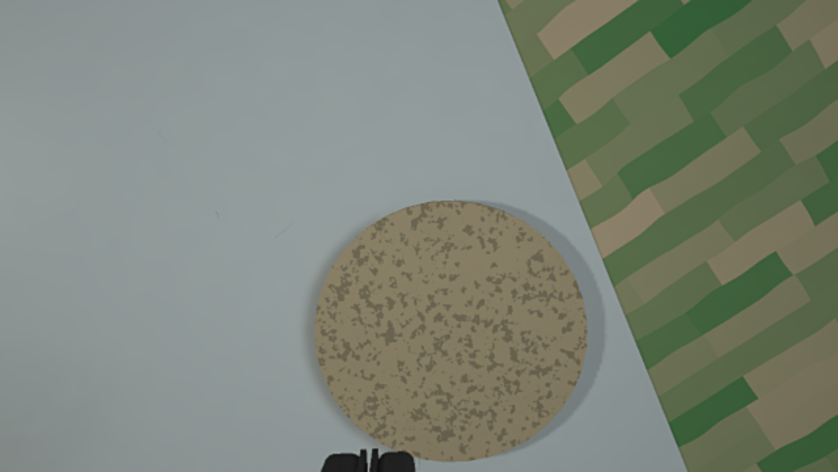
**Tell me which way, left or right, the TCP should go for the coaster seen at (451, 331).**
right

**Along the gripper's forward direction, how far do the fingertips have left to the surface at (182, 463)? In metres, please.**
0.117 m

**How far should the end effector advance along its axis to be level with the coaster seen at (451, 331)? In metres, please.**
0.109 m

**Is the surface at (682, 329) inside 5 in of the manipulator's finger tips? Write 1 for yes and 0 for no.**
0

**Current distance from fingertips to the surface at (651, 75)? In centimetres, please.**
16.6 cm

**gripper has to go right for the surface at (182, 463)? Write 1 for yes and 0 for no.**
0

